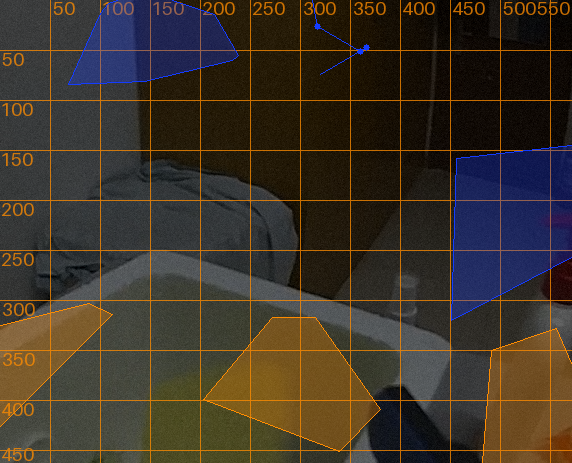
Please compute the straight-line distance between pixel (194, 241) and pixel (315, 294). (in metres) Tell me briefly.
Straight-line distance, pixel (194, 241) to pixel (315, 294): 0.66 metres.
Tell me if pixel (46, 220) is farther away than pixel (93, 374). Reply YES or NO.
YES
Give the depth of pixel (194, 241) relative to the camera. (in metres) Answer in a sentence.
Pixel (194, 241) is at a depth of 1.23 metres.
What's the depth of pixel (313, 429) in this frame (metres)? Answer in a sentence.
Pixel (313, 429) has a depth from the camera of 0.25 metres.
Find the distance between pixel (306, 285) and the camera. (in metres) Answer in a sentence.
Seen from the camera, pixel (306, 285) lies at a depth of 1.63 metres.
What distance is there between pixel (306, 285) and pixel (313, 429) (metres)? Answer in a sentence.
The Euclidean distance from pixel (306, 285) to pixel (313, 429) measures 1.39 metres.
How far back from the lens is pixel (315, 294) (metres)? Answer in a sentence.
In camera coordinates, pixel (315, 294) has a depth of 1.76 metres.
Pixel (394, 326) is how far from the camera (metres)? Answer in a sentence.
From the viewpoint of this photo, pixel (394, 326) is 0.23 metres away.
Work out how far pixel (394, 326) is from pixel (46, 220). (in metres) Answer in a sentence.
Measured in 3D, the distance from pixel (394, 326) to pixel (46, 220) is 1.30 metres.
